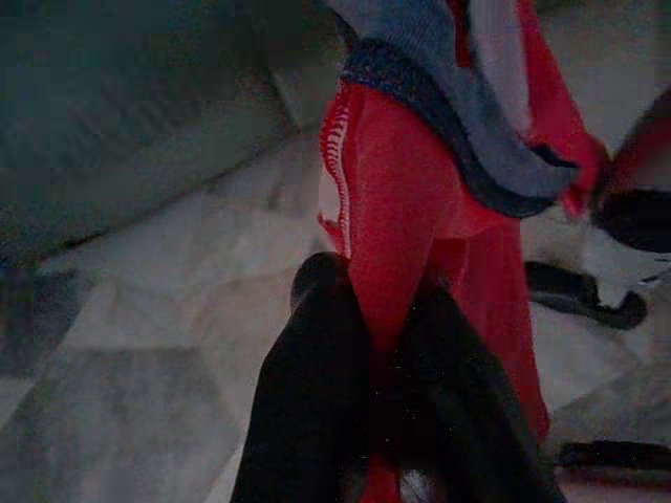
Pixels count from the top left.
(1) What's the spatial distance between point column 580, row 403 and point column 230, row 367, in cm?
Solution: Estimated: 53.8 cm.
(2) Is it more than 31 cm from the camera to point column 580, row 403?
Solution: yes
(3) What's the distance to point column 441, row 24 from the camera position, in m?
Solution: Depth: 0.067 m.
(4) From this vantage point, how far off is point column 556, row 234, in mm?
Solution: Estimated at 654 mm.
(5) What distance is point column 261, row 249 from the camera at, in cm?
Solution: Looks like 78.3 cm.
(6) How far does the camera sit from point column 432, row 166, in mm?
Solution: 63 mm.
